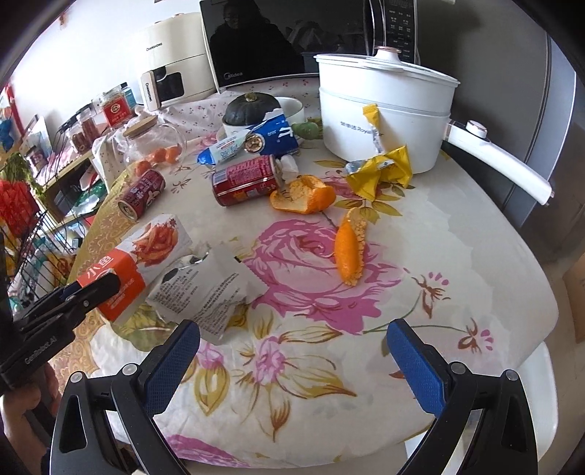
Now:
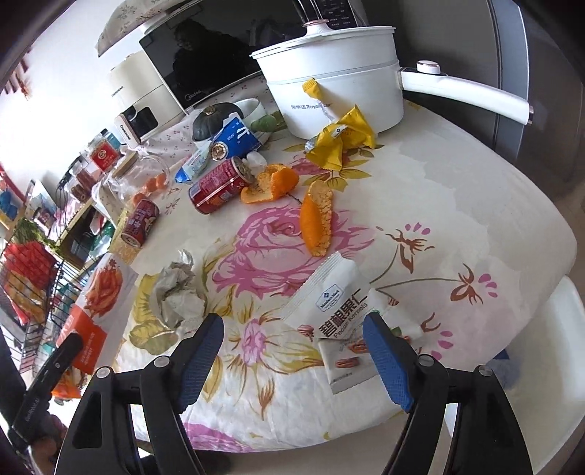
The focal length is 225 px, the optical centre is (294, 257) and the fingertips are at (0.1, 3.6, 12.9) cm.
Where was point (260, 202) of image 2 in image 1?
[288, 211]
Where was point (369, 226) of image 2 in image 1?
[398, 266]
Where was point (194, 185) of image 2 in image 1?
[219, 171]
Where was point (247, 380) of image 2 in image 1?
[259, 400]
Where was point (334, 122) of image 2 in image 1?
[382, 154]
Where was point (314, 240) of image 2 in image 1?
[350, 270]
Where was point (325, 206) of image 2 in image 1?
[358, 235]
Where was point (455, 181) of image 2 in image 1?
[473, 240]
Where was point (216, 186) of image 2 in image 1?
[246, 180]
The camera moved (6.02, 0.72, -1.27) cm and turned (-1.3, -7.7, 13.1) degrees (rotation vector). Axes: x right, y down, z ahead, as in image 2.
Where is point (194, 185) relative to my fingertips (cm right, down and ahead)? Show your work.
Same point in image 1: (219, 171)
Lens distortion: too large to triangulate
Estimated depth ≈ 29.4 cm
Right of the camera ≈ -14.6 cm
Down from the camera ≈ -10.5 cm
From the fingertips = (right, down, depth) − fingertips = (-14.6, -10.5, 29.4) − (0.1, 3.6, 12.9) = (-14.7, -14.1, 16.5) cm
Would the fingertips close on that exact spot? no
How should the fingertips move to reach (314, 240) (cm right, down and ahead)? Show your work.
Same point in image 1: (350, 270)
Lens distortion: small
With the camera's turn undone = (350, 270) rotated by (1.3, 7.7, -13.1) degrees = (384, 248)
Parallax in x = 384 − 314 = 70 px
Pixels from centre = 384 − 294 = 90 px
Depth = (focal length × move right − pixels from centre × move ahead) / parallax = (225 × 6.02 − 90 × (-1.27)) / 70 = (1354.5 − (-114.3)) / 70 = 1468.8 / 70 = 21.0 cm
Right of the camera = (x − centre x) × depth / focal length = (314 − 294) × 21.0 / 225 = 1.9 cm
Down from the camera = (y − centre y) × depth / focal length = (240 − 257) × 21.0 / 225 = -1.6 cm
From the fingertips = (right, down, depth) − fingertips = (1.9, -1.6, 21.0) − (0.1, 3.6, 12.9) = (1.8, -5.2, 8.1) cm
Would the fingertips close on that exact spot? no
